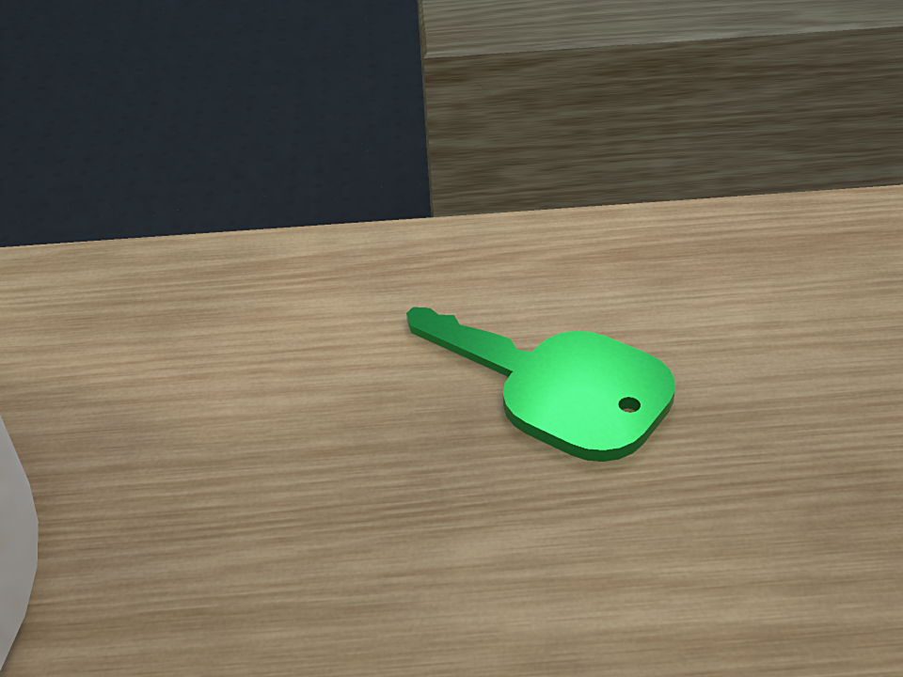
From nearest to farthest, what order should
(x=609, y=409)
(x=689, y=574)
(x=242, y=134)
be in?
(x=689, y=574) → (x=609, y=409) → (x=242, y=134)

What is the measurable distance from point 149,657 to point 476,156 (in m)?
1.065

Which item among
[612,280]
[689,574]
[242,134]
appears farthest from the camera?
[242,134]

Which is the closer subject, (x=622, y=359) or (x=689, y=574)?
(x=689, y=574)

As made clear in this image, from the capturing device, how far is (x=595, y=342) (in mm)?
217

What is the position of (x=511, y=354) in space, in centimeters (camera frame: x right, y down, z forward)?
(1.1, 0.3, 21.6)

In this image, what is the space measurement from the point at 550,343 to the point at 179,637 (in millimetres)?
87

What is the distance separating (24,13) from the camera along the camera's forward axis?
2.428 m

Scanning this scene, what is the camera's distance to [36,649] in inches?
6.85

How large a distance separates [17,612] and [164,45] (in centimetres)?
226.7

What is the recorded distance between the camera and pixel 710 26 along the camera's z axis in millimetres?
1145

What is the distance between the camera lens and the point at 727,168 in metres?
1.237

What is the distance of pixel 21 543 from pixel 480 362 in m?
0.087

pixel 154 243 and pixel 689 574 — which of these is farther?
pixel 154 243

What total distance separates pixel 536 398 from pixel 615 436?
1.7 centimetres

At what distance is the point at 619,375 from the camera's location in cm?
21.0

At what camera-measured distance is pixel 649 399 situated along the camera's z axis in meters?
0.205

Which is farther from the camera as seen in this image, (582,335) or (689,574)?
(582,335)

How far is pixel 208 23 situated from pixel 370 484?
231.6cm

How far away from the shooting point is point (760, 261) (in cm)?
23.8

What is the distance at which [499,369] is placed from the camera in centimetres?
21.5

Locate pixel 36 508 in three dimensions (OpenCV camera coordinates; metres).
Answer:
(-0.071, 0.029, 0.195)

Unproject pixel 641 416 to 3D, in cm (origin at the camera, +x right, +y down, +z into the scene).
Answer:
(3.4, 1.4, 20.2)
